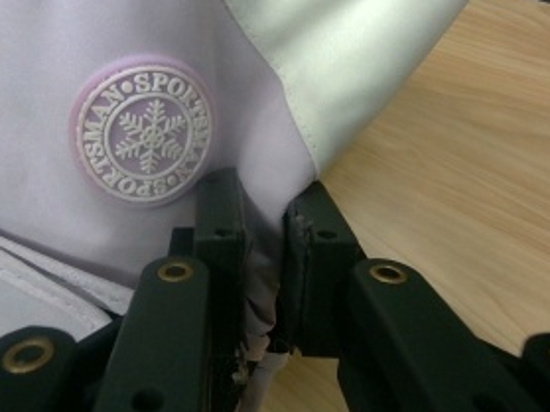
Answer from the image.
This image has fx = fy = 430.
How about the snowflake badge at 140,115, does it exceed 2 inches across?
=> No
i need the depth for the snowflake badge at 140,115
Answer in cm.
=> 8.9
